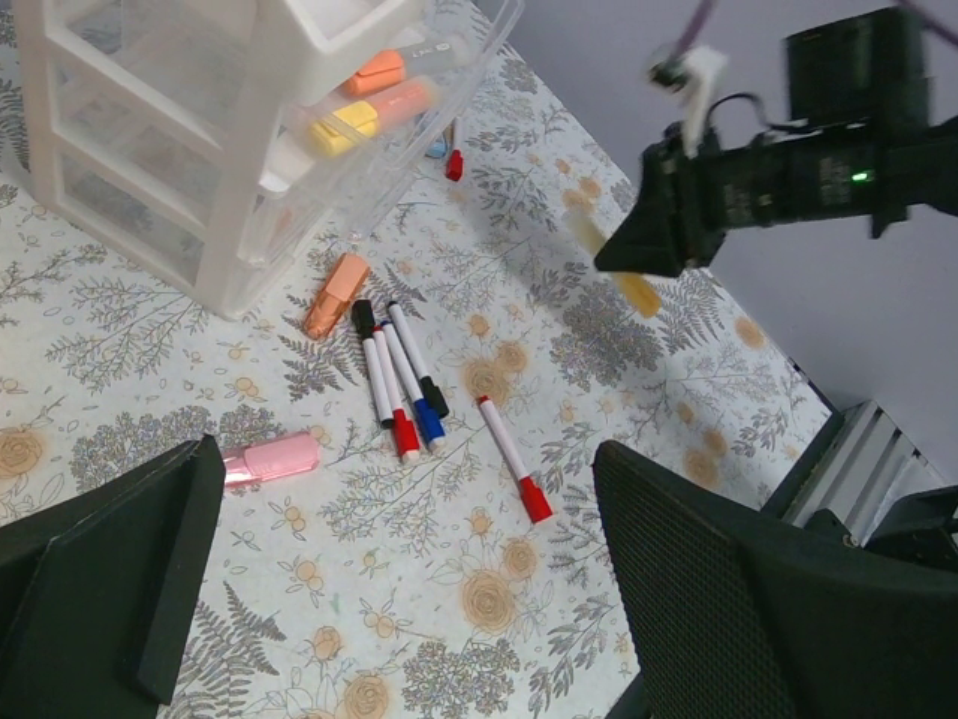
### One statement says the pink highlighter seen at [280, 457] is right of the image centre; another says it is left. Which should be rejected, the first or the second?
The first.

### Using clock directions with 12 straight ahead, is the pink highlighter seen at [280, 457] nearer 3 o'clock or 9 o'clock for someone in front of the camera facing it?
3 o'clock.

